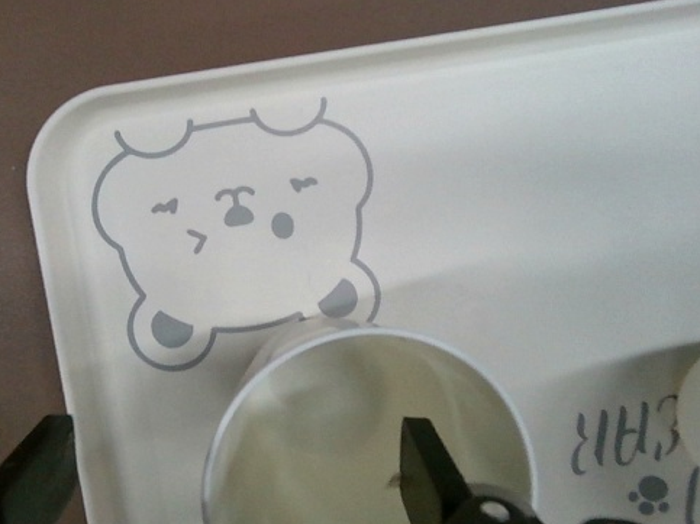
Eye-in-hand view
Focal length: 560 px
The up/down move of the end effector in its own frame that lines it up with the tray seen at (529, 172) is 8.2 centimeters up.
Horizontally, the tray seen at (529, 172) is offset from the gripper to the right.
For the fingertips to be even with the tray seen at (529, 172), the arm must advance 5.7 centimeters.
